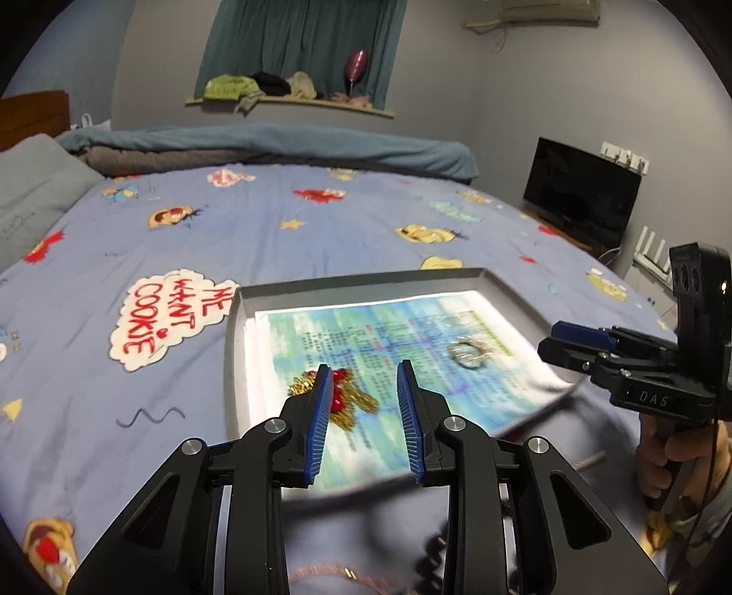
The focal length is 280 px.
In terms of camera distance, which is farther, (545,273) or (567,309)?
(545,273)

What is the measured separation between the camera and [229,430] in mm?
132

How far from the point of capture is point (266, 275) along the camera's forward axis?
0.321 m

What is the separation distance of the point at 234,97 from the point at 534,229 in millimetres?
1983

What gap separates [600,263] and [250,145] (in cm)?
120.9

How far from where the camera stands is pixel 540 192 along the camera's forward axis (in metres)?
1.378

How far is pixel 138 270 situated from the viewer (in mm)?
278

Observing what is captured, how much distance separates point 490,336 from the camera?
0.284 meters

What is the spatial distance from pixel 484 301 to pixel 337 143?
35.61 inches

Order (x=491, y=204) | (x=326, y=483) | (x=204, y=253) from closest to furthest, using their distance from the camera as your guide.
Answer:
(x=326, y=483), (x=204, y=253), (x=491, y=204)

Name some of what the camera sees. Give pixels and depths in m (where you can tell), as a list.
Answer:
- TV (581,197): 1.125 m
- thin chain (320,572)
- shallow grey tray (366,278): 0.287 m
- round gold hair clip (471,354): 0.260 m
- dark bead bracelet (435,547)

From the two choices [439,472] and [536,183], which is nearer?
[439,472]

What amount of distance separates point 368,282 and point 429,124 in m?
2.422

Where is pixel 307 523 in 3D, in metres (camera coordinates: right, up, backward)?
(-0.034, -0.127, -0.123)

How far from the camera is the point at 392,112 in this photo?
6.345 feet

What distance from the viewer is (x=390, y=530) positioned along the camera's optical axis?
12.5 cm

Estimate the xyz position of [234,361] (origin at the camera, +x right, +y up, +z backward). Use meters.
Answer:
(-0.097, -0.044, -0.189)

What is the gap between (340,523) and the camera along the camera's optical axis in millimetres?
126
